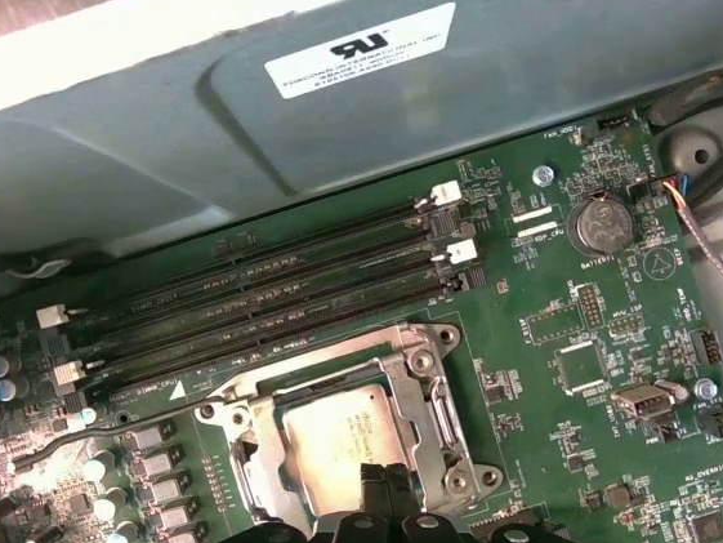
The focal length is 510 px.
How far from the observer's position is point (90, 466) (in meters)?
0.182

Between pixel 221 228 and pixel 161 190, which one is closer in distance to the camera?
pixel 161 190

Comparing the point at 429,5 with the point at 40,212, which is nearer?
the point at 429,5

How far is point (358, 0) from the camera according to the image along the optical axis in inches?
2.63

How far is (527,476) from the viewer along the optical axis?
19.0 cm

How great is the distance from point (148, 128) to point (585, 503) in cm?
19.6

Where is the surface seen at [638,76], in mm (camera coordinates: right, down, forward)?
(89, -62, 164)

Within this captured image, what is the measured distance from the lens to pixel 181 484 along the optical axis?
0.607ft

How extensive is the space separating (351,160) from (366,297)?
0.175 feet

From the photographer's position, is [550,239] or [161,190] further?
[550,239]

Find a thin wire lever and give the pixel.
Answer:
[94, 431]

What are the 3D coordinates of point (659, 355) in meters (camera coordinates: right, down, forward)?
(0.112, 0.032, 0.191)

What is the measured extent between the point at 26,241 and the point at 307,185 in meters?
0.087

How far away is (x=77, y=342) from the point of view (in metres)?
0.177

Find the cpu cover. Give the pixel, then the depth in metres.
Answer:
(423,403), 0.183 metres

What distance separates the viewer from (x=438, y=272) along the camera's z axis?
18.7cm

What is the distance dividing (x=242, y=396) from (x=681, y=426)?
0.166m

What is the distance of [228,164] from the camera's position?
0.391 feet

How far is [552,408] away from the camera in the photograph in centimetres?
19.1
